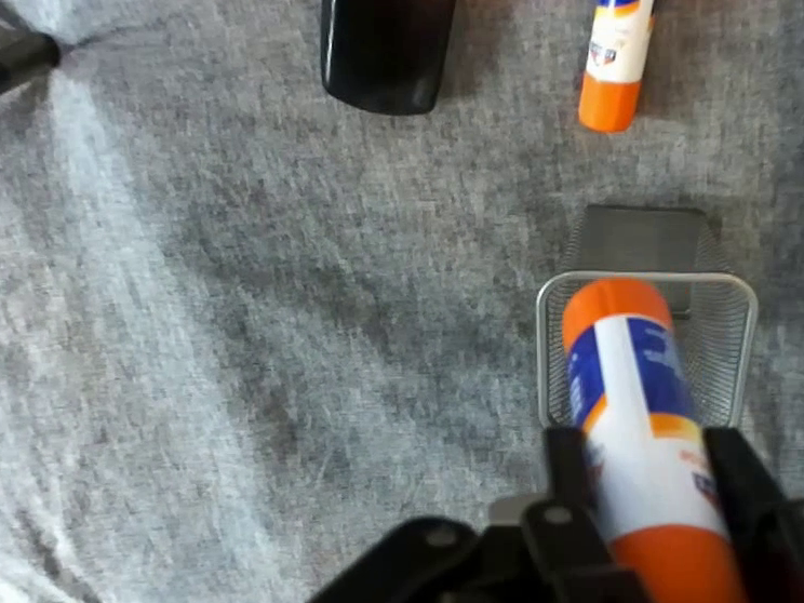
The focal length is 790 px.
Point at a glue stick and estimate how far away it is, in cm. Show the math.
Location: (603, 98)
Endpoints: (587, 59), (643, 69)
Size in pixels = sqrt((643 - 587)^2 + (69 - 59)^2) = 57 px
Real size ≈ 2.7 cm
Depth = focal length * real size / size in pixels = 790 * 2.7 / 57 = 37.4 cm
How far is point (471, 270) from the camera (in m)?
0.47
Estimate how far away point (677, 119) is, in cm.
40.3
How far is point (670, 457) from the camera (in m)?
0.15
